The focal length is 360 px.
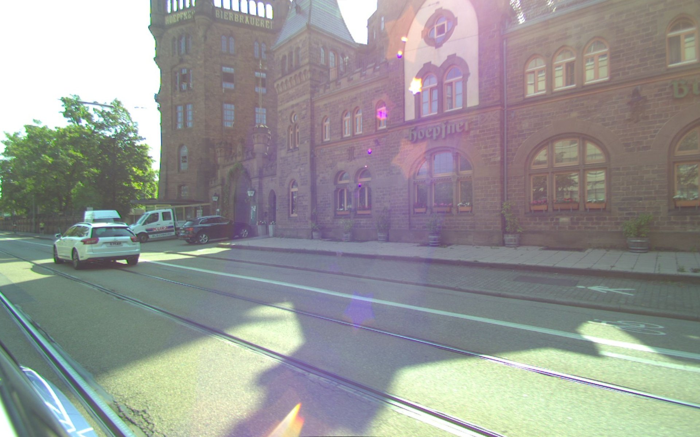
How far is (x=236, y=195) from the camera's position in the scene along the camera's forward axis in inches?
1353

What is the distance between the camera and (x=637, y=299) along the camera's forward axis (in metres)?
6.62

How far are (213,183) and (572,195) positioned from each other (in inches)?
1081

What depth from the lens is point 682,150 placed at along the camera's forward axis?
10.8m

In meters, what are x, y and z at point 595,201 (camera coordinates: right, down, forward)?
(8.41, -0.51, 12.21)

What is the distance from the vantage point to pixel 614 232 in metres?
11.6

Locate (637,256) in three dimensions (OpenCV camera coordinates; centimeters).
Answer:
(822, 106, 1020)

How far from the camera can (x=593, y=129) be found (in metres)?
12.0

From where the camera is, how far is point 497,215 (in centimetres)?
1363

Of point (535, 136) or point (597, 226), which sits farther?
point (535, 136)

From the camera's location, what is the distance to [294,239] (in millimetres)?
21102

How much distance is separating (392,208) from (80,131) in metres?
55.4

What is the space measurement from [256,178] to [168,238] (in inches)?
409

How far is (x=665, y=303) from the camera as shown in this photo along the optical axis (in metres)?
6.31

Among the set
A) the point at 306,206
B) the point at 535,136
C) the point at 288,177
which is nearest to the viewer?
the point at 535,136

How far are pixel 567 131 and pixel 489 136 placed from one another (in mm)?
2550

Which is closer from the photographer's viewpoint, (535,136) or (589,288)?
(589,288)

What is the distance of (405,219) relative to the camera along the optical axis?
1631 centimetres

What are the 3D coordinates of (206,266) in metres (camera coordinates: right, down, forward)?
(-4.66, 1.62, 12.31)

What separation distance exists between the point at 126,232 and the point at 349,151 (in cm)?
1119

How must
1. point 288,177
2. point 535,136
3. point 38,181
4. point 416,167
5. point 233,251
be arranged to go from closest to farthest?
1. point 535,136
2. point 416,167
3. point 233,251
4. point 288,177
5. point 38,181

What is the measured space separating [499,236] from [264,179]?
16.3 metres

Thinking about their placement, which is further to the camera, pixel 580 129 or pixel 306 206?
pixel 306 206
